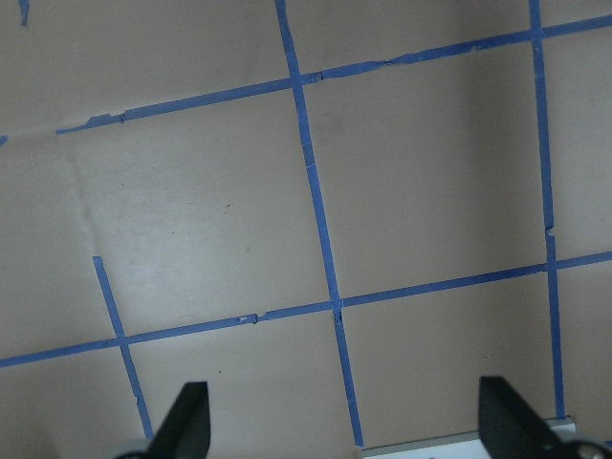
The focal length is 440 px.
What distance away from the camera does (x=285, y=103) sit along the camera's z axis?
0.447 m

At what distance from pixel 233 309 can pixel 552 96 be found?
400 millimetres

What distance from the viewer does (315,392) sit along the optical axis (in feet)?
1.710

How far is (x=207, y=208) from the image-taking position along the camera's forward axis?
471mm

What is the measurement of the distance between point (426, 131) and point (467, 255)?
5.57 inches

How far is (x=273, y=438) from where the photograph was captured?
53.6 centimetres

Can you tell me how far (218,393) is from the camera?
522 mm

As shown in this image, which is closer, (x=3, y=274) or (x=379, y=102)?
(x=379, y=102)

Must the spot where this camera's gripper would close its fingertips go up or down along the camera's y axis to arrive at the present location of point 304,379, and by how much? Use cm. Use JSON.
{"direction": "down", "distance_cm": 11.6}

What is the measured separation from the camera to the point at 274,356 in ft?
1.675

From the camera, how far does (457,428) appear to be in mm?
532

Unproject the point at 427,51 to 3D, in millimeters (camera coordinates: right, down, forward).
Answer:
(117, -175, 435)

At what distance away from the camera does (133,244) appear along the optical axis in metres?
0.480

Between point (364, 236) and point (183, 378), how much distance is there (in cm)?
26.7

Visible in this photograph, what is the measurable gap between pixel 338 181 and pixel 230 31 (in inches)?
7.12

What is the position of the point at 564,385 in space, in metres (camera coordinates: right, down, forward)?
(0.301, 0.183, 0.519)

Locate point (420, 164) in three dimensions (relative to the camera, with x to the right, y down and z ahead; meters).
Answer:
(0.116, -0.067, 0.460)

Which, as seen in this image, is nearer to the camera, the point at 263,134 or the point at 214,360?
the point at 263,134

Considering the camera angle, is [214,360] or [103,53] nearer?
[103,53]

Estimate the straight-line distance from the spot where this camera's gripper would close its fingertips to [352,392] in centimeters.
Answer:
38.7

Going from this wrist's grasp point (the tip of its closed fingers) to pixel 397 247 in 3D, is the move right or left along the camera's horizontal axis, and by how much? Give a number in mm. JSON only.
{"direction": "right", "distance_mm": 85}

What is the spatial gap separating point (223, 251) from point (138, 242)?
3.62 inches

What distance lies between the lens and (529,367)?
0.513 meters

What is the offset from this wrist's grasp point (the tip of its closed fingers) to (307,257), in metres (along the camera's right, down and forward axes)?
(-0.012, -0.027, 0.323)

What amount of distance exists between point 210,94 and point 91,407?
391 millimetres
